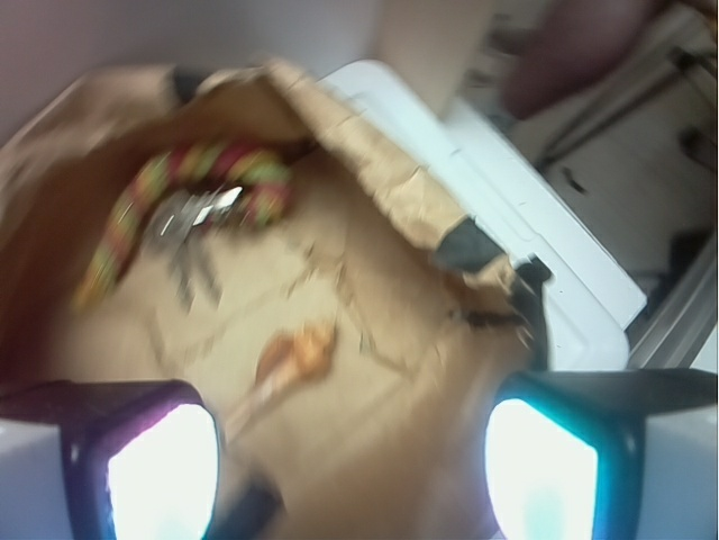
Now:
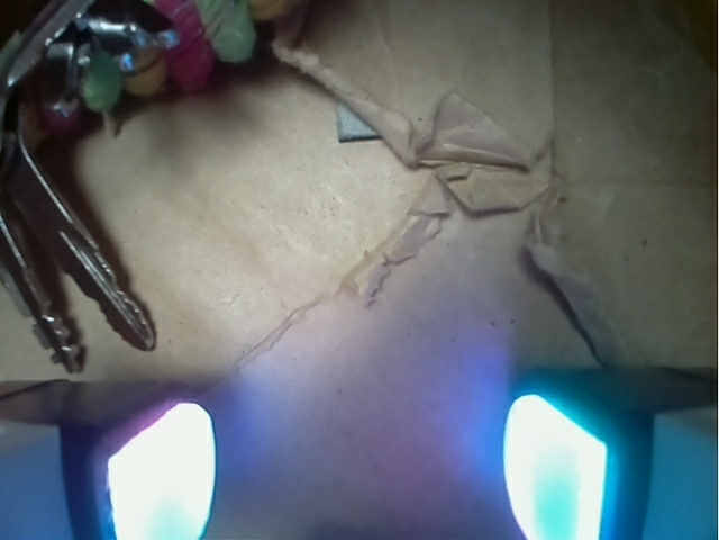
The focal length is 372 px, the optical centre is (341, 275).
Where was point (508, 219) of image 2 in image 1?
[325, 279]
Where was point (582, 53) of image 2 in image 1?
[352, 239]
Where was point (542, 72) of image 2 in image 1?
[340, 243]
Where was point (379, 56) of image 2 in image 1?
[298, 231]
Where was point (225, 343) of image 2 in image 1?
[241, 303]
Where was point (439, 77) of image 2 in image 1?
[313, 240]
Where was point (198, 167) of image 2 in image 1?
[241, 251]
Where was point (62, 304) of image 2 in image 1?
[186, 285]
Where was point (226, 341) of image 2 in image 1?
[242, 302]
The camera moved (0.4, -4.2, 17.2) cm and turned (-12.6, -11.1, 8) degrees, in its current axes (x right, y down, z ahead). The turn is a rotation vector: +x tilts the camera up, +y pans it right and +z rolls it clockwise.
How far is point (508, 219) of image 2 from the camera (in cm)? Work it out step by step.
Same point in image 1: (325, 279)
Lens distortion: small
With the camera's turn undone = (325, 279) rotated by (12.6, 11.1, -8) degrees = (393, 193)
Parallax in x = 393 - 508 = -115 px
Pixels from centre = 393 - 341 = 52 px
Depth = (focal length · move right - pixels from centre · move ahead) / parallax = (372 · 0.4 - 52 · 17.2) / (-115) = (148.8 - 894.4) / (-115) = -745.6 / (-115) = 6.5 cm
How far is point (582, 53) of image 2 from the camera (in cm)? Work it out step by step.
Same point in image 1: (352, 239)
Lens distortion: too large to triangulate
Depth ≈ 6.2 cm
